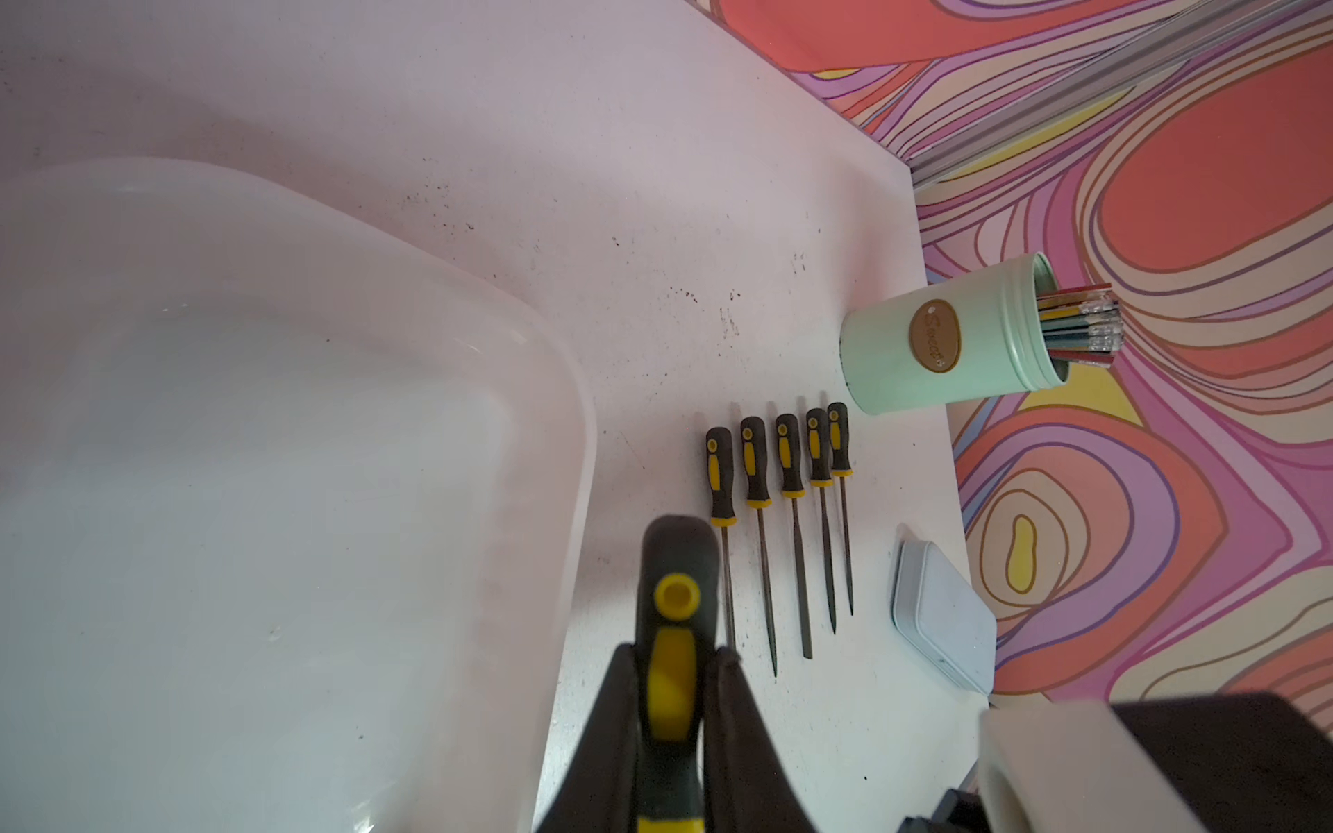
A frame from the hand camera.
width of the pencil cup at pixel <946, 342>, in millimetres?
Around 96 millimetres.
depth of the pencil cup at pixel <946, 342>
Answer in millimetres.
Around 387 millimetres.
